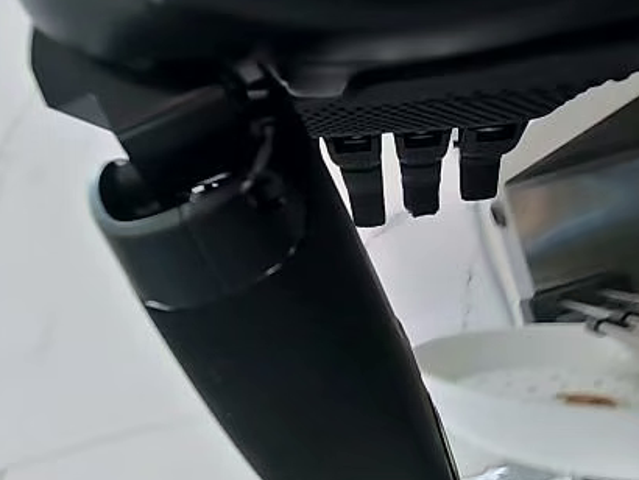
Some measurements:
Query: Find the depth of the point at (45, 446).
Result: The camera is 23.6 inches from the point at (45, 446).
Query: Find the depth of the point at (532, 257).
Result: The camera is 15.5 inches from the point at (532, 257).
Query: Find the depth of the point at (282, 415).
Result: The camera is 2.5 inches from the point at (282, 415).
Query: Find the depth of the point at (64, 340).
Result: The camera is 23.7 inches from the point at (64, 340).
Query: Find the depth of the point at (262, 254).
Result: The camera is 2.2 inches from the point at (262, 254).
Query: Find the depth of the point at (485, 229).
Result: The camera is 21.1 inches from the point at (485, 229).
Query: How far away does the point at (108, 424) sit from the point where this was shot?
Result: Close to 23.2 inches.
